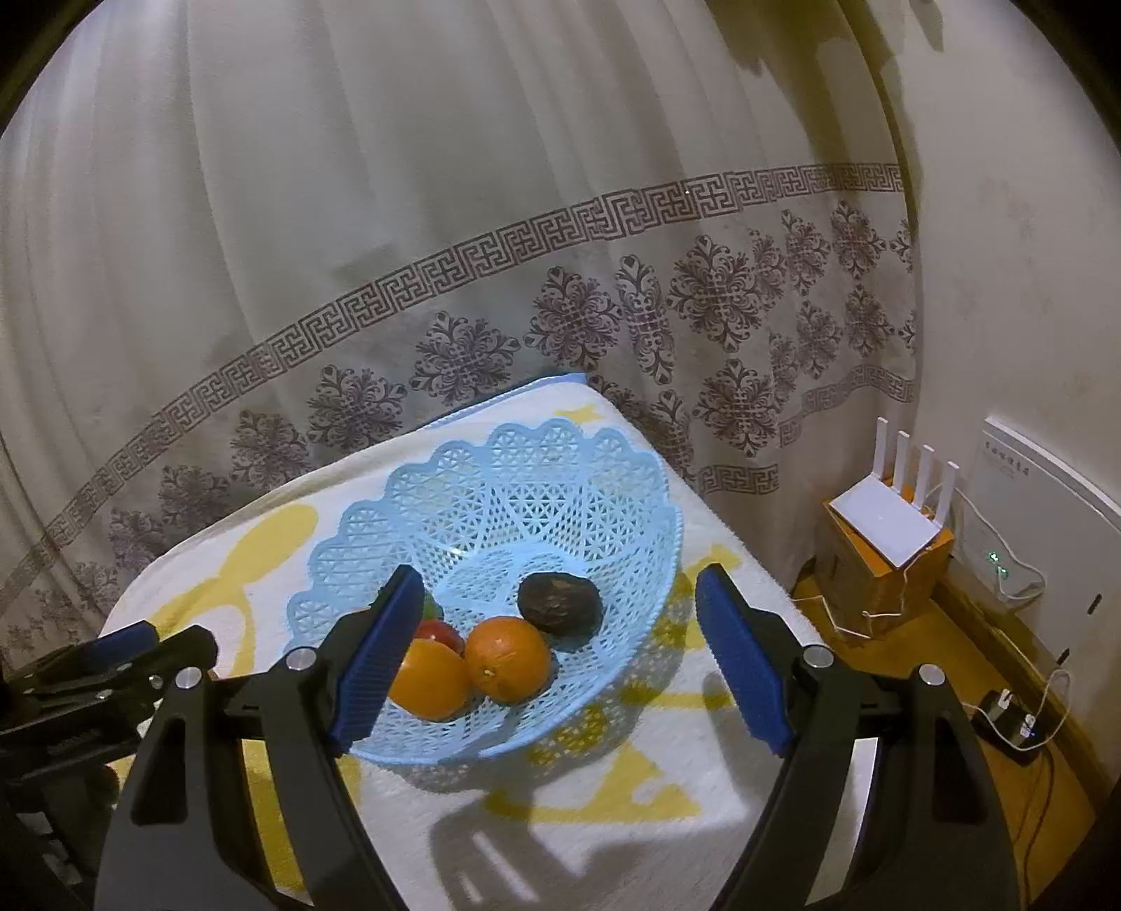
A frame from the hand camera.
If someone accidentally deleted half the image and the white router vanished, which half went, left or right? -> right
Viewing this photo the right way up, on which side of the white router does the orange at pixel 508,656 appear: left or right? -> left
